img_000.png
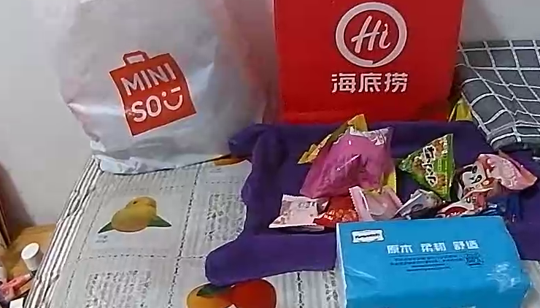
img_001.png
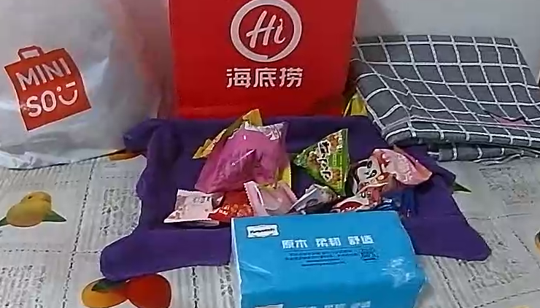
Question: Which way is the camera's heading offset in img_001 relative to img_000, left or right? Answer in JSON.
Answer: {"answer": "right"}

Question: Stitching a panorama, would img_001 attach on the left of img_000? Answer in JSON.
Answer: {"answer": "no"}

